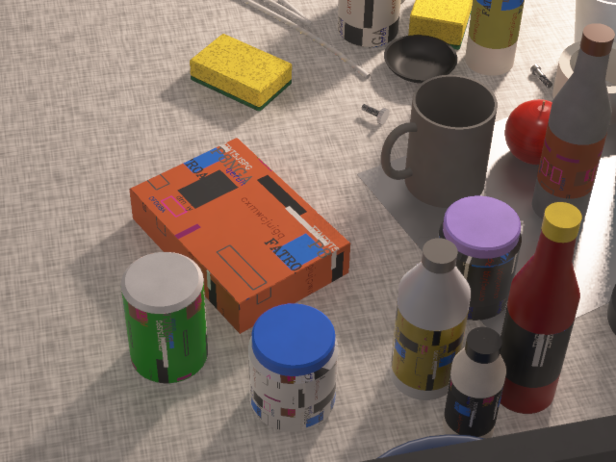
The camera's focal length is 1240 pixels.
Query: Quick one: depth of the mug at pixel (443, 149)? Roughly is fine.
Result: 1.3 m
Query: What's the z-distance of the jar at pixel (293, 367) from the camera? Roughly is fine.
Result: 1.1 m
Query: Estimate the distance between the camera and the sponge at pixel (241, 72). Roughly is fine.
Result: 1.4 m
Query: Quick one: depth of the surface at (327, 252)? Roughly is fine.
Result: 1.2 m
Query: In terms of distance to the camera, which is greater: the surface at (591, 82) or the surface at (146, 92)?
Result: The surface at (146, 92)
